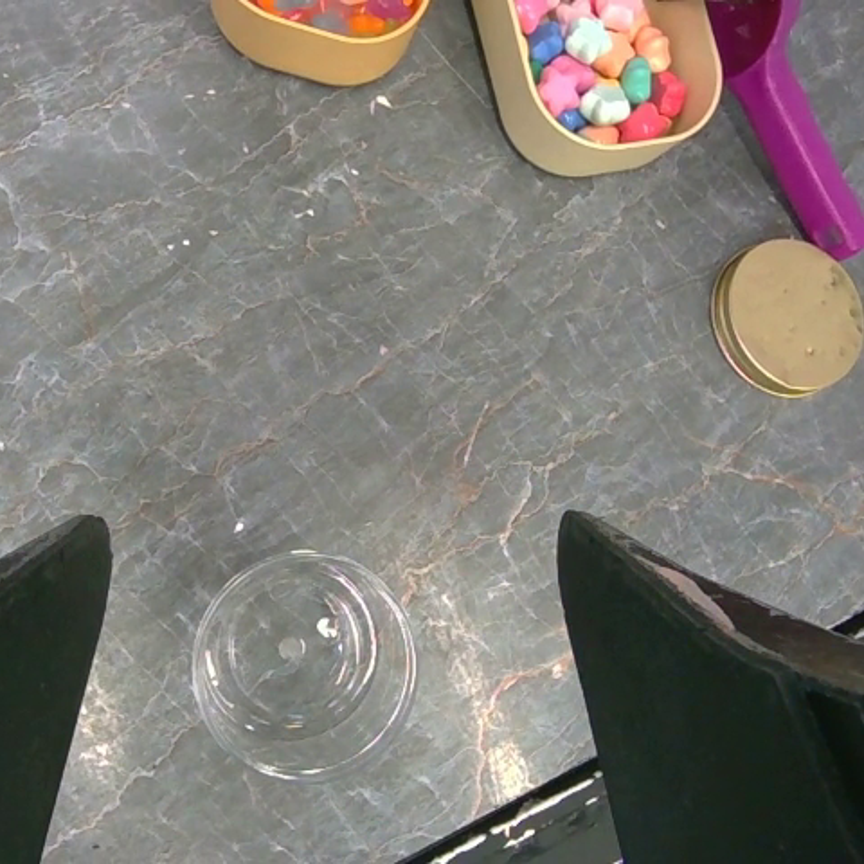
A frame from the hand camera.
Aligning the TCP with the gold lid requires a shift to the right.
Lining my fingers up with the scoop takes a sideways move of 250 millimetres right.
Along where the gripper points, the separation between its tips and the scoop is 275 millimetres.
